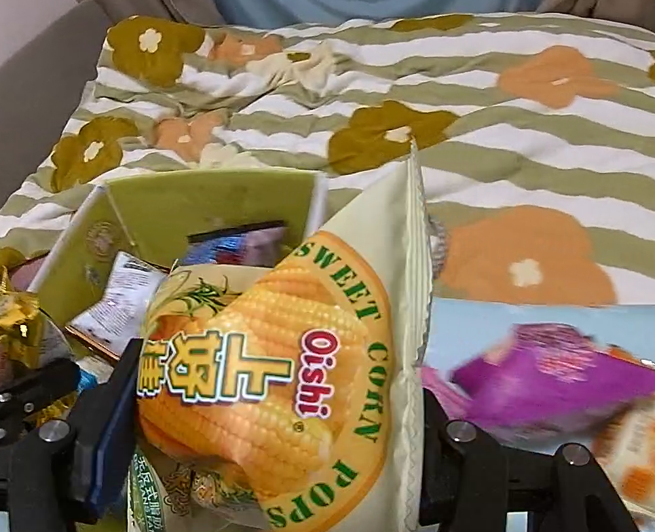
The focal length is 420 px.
[INFO] gold bag position in the image: x=9, y=330
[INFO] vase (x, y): Not in view.
[INFO] distance camera to the striped flower quilt near x=523, y=134: 68.5 cm.
[INFO] distance from camera to the spot at pixel x=364, y=517: 6.9 cm.
[INFO] box position in the image: x=212, y=201
[INFO] measured depth of the purple snack bag near x=544, y=370: 22.2 cm.
